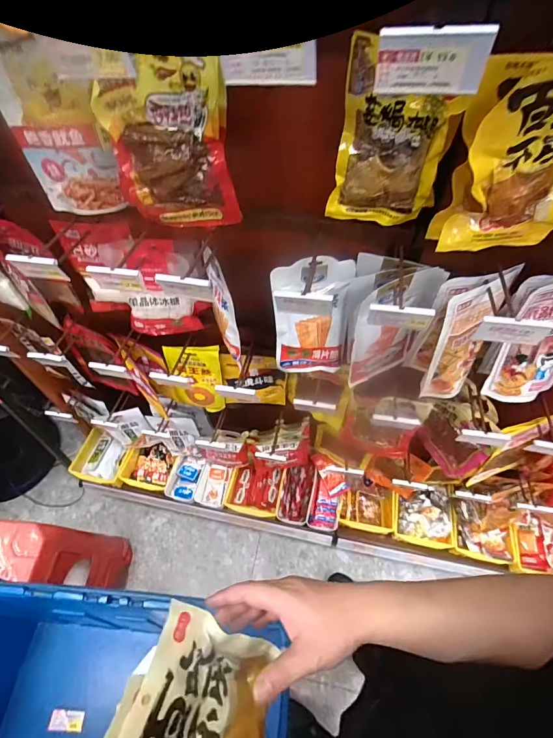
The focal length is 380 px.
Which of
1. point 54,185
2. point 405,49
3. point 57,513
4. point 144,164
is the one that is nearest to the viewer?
point 405,49

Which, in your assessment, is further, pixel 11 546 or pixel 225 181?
pixel 11 546

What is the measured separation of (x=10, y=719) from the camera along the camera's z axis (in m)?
0.761

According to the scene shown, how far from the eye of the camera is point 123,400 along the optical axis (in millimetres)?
1124

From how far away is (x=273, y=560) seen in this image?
4.451ft

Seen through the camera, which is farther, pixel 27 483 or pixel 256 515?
pixel 27 483

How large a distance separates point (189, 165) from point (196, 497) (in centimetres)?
103.4

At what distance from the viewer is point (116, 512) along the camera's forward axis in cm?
145.8

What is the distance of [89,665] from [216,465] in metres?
0.610

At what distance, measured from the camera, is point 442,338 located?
614 mm

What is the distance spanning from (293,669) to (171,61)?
2.073 feet

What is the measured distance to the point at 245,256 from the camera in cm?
77.3

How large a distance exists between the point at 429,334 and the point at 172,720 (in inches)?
24.06

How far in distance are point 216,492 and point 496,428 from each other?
0.882 m

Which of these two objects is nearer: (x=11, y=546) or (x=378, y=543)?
(x=11, y=546)

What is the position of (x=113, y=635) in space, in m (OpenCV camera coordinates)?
(-0.353, 0.577, 0.823)

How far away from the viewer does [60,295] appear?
33.45 inches

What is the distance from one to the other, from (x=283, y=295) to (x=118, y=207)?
1.102 feet

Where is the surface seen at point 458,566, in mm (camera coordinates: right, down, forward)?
(575, 624, 1202)

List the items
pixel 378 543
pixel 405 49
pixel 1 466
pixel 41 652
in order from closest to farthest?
pixel 405 49 → pixel 41 652 → pixel 378 543 → pixel 1 466

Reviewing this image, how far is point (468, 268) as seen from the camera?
641 mm

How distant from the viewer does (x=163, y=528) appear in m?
1.391

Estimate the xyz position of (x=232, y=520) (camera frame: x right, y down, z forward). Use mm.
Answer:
(-145, 503, 1259)
